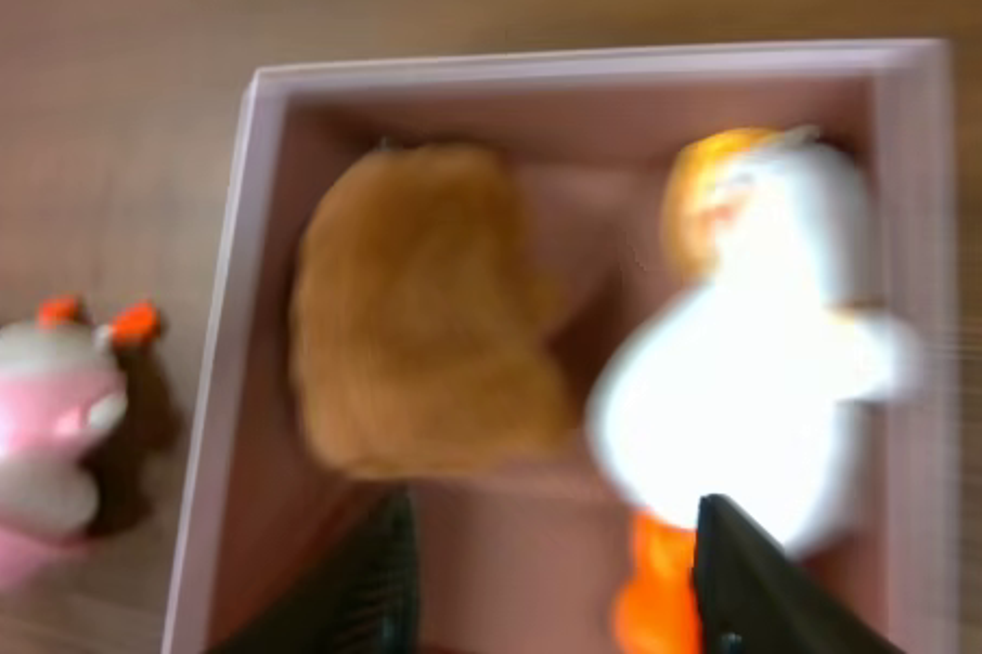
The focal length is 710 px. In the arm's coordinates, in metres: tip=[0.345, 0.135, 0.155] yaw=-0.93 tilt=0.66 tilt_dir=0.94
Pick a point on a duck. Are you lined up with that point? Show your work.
Duck: pixel (738, 382)
Going straight down, the gripper lands at: (656, 458)
Gap right in the picture ≈ 0.023 m
Gap up in the picture ≈ 0.021 m
Picture right, in the arm's axes = (cos(yaw), sin(yaw)) = (cos(-0.93), sin(-0.93)) = (0.598, -0.802)
Picture up, in the arm's axes = (-sin(yaw), cos(yaw)) = (0.802, 0.598)
Move = gap right × picture right + gap up × picture up = 0.023 × (0.598, -0.802) + 0.021 × (0.802, 0.598) = (0.031, -0.006) m
New position = tip + move = (0.345, 0.135) + (0.031, -0.006) = (0.376, 0.129) m
Distance to move = √(0.031² + (-0.006)²) = 0.032 m
Lined up (within 0.02 m)? 0.032 ≥ 0.02, so no
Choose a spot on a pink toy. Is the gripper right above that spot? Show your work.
Pink toy: pixel (44, 403)
Going straight down, the gripper lands at: (656, 458)
Gap right in the picture ≈ -0.252 m
Gap up in the picture ≈ 0.013 m
Picture right, in the arm's axes = (cos(yaw), sin(yaw)) = (cos(-0.93), sin(-0.93)) = (0.598, -0.802)
Picture up, in the arm's axes = (-sin(yaw), cos(yaw)) = (0.802, 0.598)
Move = gap right × picture right + gap up × picture up = -0.252 × (0.598, -0.802) + 0.013 × (0.802, 0.598) = (-0.140, 0.210) m
New position = tip + move = (0.345, 0.135) + (-0.140, 0.210) = (0.205, 0.345) m
Distance to move = √((-0.140)² + 0.210²) = 0.252 m
Lined up (within 0.02 m)? 0.252 ≥ 0.02, so no
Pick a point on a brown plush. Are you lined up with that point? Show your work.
Brown plush: pixel (434, 397)
Going straight down, the gripper lands at: (656, 458)
Gap right in the picture ≈ -0.065 m
Gap up in the picture ≈ 0.018 m
Picture right, in the arm's axes = (cos(yaw), sin(yaw)) = (cos(-0.93), sin(-0.93)) = (0.598, -0.802)
Picture up, in the arm's axes = (-sin(yaw), cos(yaw)) = (0.802, 0.598)
Move = gap right × picture right + gap up × picture up = -0.065 × (0.598, -0.802) + 0.018 × (0.802, 0.598) = (-0.024, 0.063) m
New position = tip + move = (0.345, 0.135) + (-0.024, 0.063) = (0.321, 0.198) m
Distance to move = √((-0.024)² + 0.063²) = 0.067 m
Lined up (within 0.02 m)? 0.067 ≥ 0.02, so no
